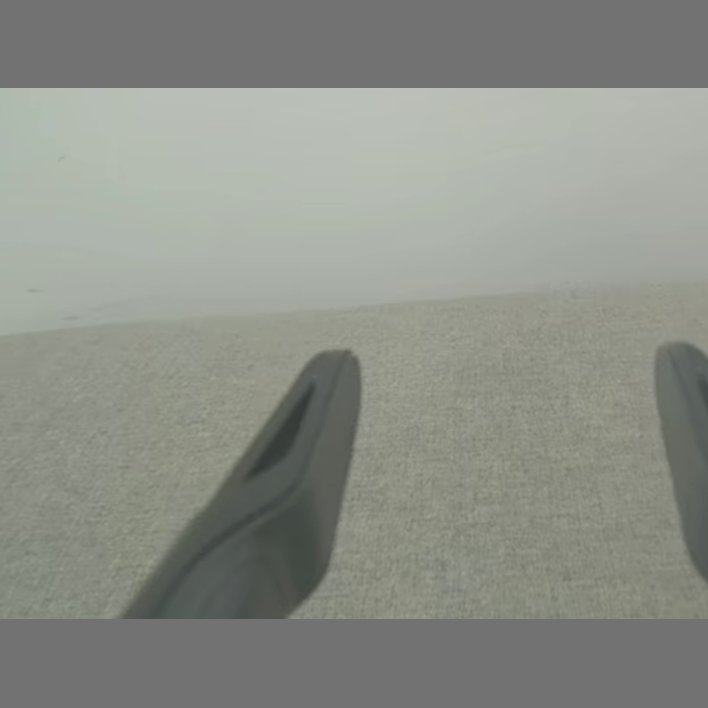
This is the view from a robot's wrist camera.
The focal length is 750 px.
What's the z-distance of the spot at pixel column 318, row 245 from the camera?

The spot at pixel column 318, row 245 sits about 646 mm away.

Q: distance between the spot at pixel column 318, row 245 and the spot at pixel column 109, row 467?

About 345 mm.

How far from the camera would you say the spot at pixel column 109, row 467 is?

336 mm from the camera.

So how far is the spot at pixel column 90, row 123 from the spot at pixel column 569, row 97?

Close to 371 mm.

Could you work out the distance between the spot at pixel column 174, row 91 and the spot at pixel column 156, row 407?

They're about 324 mm apart.

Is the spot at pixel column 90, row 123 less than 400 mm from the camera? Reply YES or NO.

NO

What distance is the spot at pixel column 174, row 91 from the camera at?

About 604 mm.

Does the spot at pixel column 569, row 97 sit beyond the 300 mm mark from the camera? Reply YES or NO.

YES

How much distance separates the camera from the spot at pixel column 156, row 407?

About 373 mm.

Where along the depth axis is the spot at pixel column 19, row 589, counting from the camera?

Close to 284 mm.

